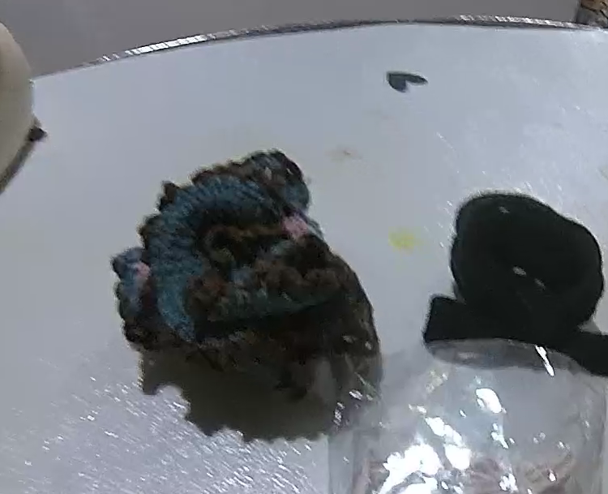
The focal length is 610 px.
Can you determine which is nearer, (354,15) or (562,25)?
(562,25)

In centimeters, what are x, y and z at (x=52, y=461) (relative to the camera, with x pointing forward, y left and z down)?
(19.2, 9.2, 6.9)

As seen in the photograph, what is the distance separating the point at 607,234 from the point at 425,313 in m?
0.116

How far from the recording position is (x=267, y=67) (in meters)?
0.418

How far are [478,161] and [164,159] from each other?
17.2 centimetres

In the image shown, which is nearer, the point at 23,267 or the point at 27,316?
the point at 27,316

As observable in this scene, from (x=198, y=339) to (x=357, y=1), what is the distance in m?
1.003

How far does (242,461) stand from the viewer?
0.190 meters

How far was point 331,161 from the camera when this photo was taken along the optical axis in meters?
0.322

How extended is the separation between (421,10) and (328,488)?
1.075 metres

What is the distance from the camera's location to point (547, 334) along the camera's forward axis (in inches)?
8.17

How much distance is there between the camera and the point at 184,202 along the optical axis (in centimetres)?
20.2

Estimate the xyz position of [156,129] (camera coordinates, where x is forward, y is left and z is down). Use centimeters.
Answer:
(35.7, 9.1, -7.3)

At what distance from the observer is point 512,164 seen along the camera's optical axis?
1.059 feet

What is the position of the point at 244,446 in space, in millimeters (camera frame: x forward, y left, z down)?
(194, 21, 65)

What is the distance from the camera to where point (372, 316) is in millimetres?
226

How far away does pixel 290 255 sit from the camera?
18.8 cm

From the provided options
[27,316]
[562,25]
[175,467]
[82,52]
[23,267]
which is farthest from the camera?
[82,52]

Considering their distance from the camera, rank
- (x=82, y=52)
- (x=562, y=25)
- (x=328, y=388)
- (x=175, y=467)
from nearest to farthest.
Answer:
(x=175, y=467) < (x=328, y=388) < (x=562, y=25) < (x=82, y=52)

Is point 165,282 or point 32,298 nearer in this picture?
point 165,282

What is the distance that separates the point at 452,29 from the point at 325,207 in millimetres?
277

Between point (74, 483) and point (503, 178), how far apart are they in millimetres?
252

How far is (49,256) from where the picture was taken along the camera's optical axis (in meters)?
0.275
